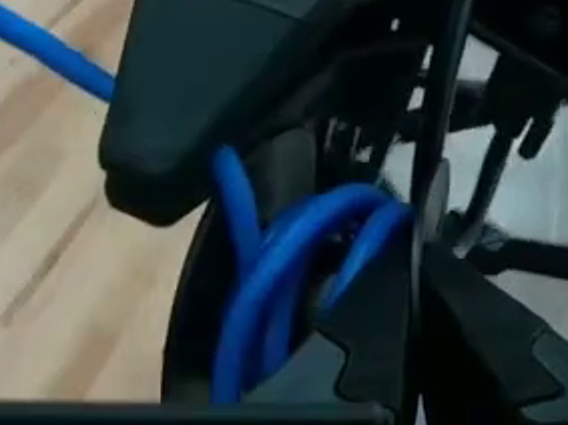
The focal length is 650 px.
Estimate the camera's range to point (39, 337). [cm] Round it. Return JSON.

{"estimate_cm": 53}

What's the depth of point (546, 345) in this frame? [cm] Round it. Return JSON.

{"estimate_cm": 7}

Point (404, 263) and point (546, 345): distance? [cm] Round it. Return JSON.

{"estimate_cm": 3}

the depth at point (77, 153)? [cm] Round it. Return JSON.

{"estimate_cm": 57}

